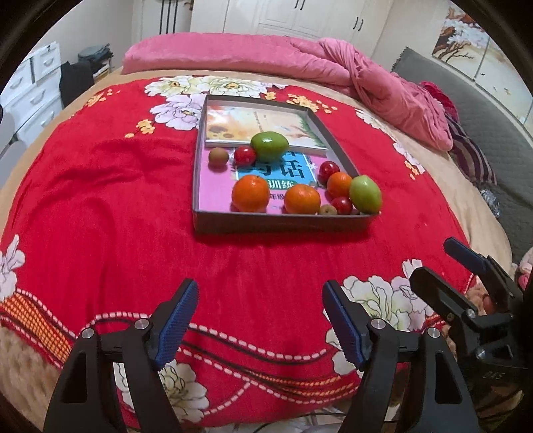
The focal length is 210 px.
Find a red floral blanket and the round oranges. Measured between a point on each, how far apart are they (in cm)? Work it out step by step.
Red floral blanket: at (99, 207), depth ≈ 18.5 cm
Round oranges: at (250, 193), depth ≈ 19.8 cm
Difference across the image ≈ 18.0 cm
Depth difference = 19.8 − 18.5 = 1.3 cm
Straight-line distance = √(difference across the image² + depth difference²) = √(18.0² + 1.3²) = 18.0 cm
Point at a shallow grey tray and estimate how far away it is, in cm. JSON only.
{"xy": [283, 222], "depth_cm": 20.7}
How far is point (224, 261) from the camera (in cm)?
19.2
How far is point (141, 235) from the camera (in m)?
0.180
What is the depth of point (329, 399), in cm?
15.0
